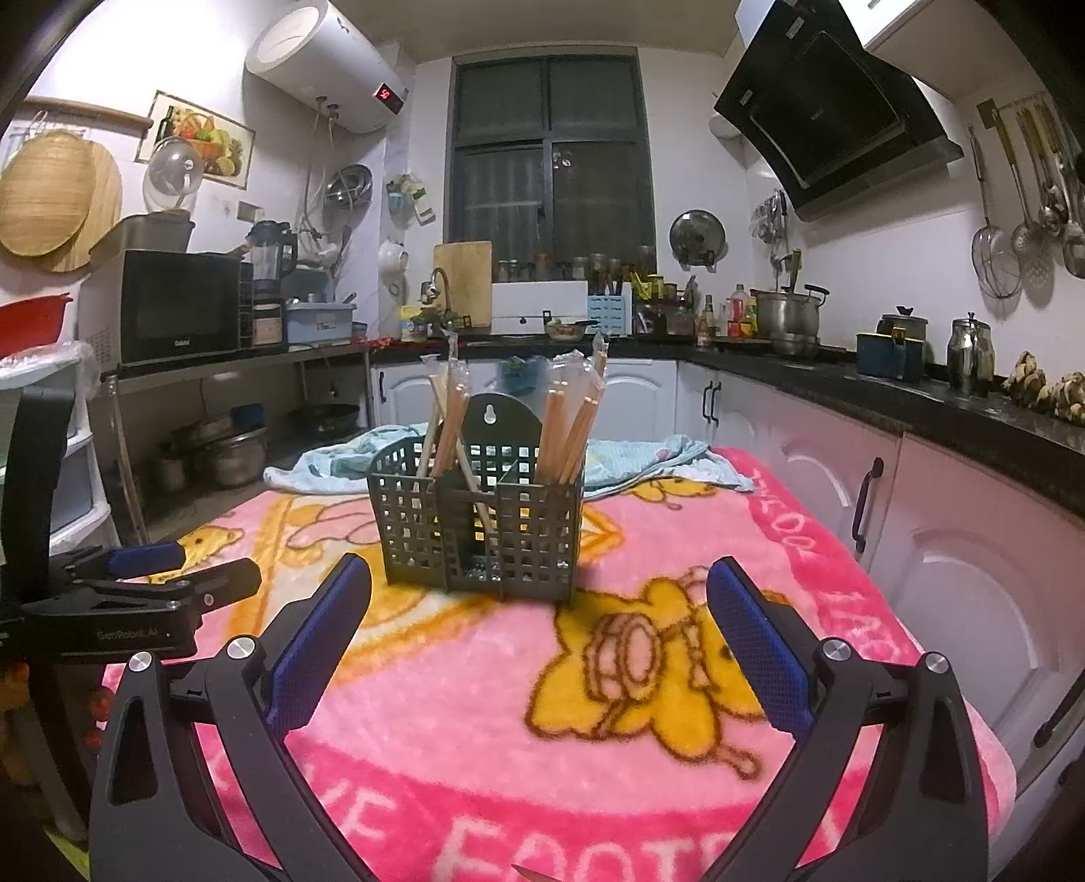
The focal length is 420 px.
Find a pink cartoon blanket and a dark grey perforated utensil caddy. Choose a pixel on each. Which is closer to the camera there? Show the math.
Pink cartoon blanket: at (601, 739), depth ≈ 19.2 cm
Dark grey perforated utensil caddy: at (435, 543), depth ≈ 33.2 cm
Compare the depths: 19.2 < 33.2
Answer: pink cartoon blanket
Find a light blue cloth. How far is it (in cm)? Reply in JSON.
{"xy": [333, 469], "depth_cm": 61.2}
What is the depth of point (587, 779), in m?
0.165
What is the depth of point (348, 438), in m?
1.492
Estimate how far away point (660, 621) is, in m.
0.296
